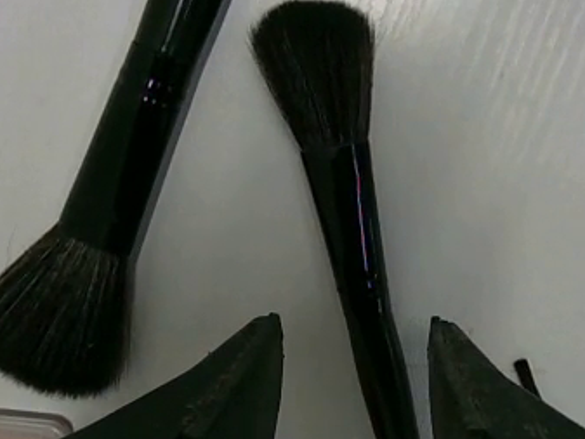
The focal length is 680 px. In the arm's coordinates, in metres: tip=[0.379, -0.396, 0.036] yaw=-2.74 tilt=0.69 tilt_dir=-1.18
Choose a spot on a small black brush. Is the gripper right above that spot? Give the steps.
Small black brush: pixel (49, 323)
Going straight down, the gripper lands at: (355, 313)
Offset right in the image: about -0.069 m
Offset up in the image: about 0.000 m
Image right, in the arm's axes = (cos(yaw), sin(yaw)) = (cos(-2.74), sin(-2.74)) = (-0.920, -0.391)
Image up, in the arm's axes = (-sin(yaw), cos(yaw)) = (0.391, -0.920)
Move = offset right * image right + offset up * image up = -0.069 * (-0.920, -0.391) + 0.000 * (0.391, -0.920) = (0.063, 0.027) m
Goal = tip + move = (0.379, -0.396) + (0.063, 0.027) = (0.442, -0.369) m
Distance to move = sqrt(0.063^2 + 0.027^2) = 0.069 m
Lined up (within 0.02 m)? 0.069 >= 0.02, so no
